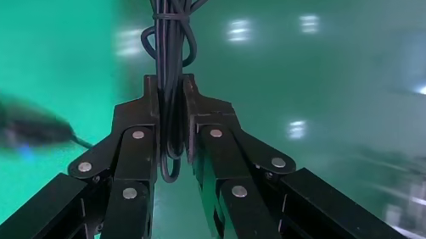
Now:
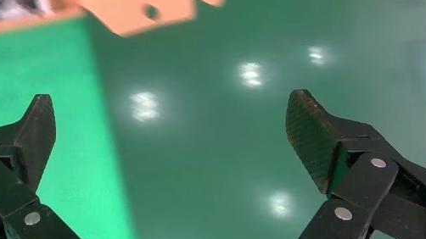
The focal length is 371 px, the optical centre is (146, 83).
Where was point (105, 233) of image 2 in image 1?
hidden
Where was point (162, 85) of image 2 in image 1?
hidden
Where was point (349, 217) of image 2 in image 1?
on the gripper
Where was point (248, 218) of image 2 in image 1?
hidden
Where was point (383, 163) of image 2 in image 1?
on the gripper
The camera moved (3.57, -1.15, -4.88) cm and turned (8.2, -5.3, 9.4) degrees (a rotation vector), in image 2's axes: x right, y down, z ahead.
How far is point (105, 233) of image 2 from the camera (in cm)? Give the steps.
Match in image 1: hidden, so can't triangulate
Depth ~ 48.5 cm
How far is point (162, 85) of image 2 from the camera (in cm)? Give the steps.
Match in image 1: hidden, so can't triangulate
Depth ~ 57.0 cm
